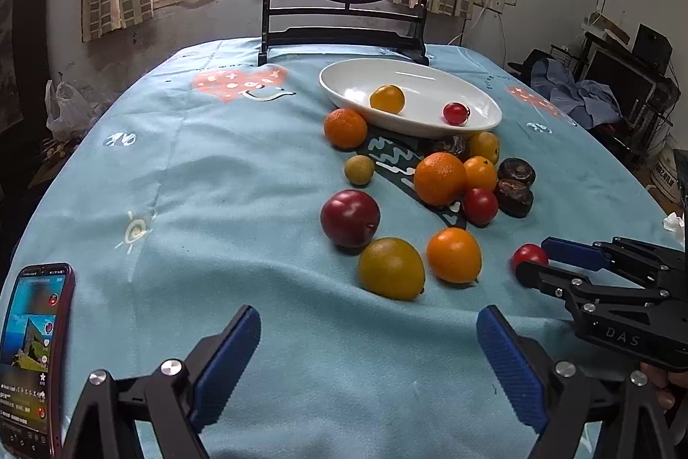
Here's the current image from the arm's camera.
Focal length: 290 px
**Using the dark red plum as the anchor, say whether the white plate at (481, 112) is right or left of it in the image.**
right

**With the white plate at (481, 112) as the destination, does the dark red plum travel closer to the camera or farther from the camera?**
farther

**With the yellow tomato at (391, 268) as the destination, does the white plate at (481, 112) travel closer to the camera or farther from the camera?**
closer

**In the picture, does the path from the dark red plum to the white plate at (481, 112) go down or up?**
up

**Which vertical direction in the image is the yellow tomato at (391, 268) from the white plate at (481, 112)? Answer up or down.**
down

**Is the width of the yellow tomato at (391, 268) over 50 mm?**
No

